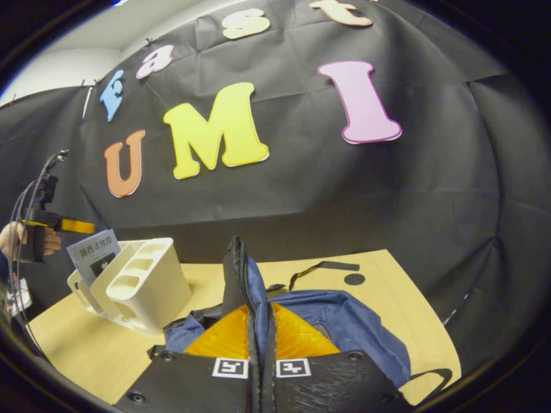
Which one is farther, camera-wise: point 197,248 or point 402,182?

Point 197,248.

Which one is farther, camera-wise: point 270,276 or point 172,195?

Point 172,195.

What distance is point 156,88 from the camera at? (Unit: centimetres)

Approx. 62.8 centimeters.

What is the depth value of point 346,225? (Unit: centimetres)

Approx. 57.6 centimeters.

